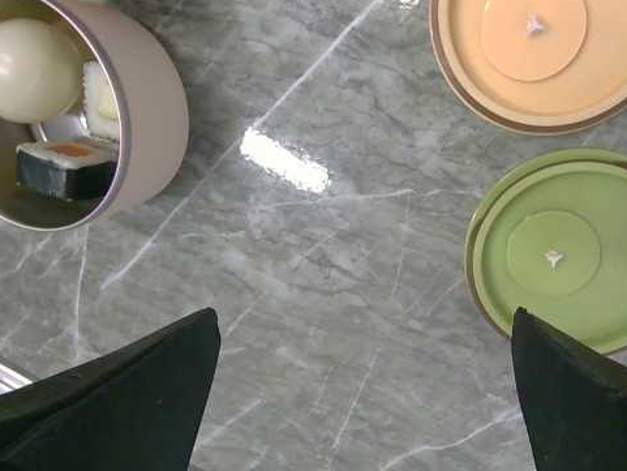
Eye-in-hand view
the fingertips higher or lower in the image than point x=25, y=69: lower
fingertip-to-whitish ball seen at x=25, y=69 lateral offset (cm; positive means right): -17.6
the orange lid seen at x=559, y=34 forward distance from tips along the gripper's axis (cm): 14.8
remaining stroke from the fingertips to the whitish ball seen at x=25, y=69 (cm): 15.7
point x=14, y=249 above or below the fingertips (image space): above
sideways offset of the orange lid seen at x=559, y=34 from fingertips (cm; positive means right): 8.7
